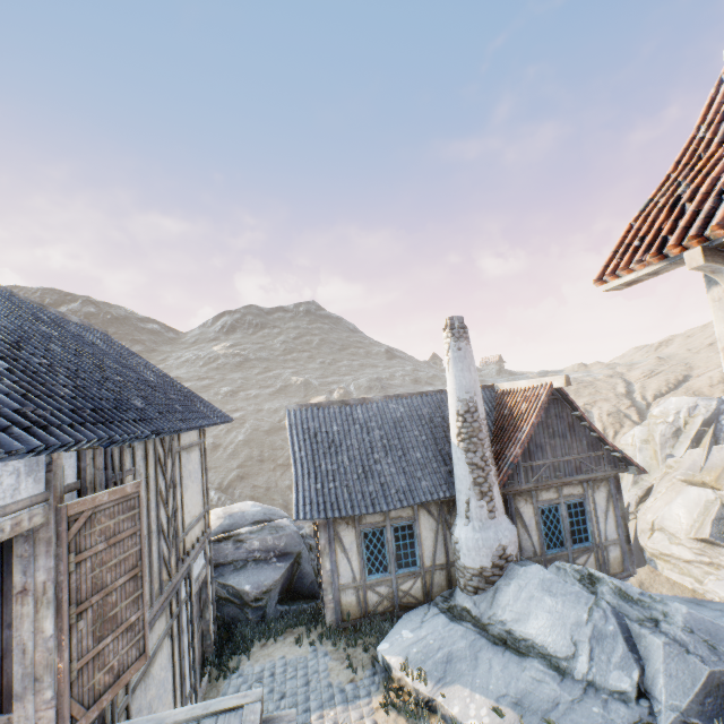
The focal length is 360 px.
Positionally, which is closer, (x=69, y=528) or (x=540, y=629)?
(x=69, y=528)

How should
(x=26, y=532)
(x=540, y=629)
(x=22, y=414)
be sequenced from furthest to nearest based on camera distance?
(x=540, y=629), (x=26, y=532), (x=22, y=414)

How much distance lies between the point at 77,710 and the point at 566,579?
957cm

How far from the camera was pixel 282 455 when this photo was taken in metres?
43.6

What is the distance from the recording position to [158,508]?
630 cm

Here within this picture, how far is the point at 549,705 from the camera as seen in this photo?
20.6 feet

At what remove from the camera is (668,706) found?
5.82 m

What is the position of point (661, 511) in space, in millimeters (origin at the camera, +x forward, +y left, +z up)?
(27875, -23040, -11542)

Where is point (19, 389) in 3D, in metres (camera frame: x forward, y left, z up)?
(3.25, 3.08, -0.25)

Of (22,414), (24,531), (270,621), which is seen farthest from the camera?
(270,621)

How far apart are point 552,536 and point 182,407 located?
1051 cm

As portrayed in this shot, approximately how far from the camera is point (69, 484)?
154 inches

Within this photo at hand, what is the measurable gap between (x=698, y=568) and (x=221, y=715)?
3308 centimetres

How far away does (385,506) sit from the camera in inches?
388

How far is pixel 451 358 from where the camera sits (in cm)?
1025

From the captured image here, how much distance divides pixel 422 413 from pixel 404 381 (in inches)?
2496

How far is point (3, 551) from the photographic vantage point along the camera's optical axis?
13.2 ft

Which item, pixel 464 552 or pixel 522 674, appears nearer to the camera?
pixel 522 674

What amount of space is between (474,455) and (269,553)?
23.0 feet

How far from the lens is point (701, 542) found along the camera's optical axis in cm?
2484

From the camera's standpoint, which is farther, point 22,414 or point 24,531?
point 24,531

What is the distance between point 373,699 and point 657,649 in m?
5.33

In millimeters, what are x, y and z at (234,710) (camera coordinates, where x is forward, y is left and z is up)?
(3639, 1279, -3508)
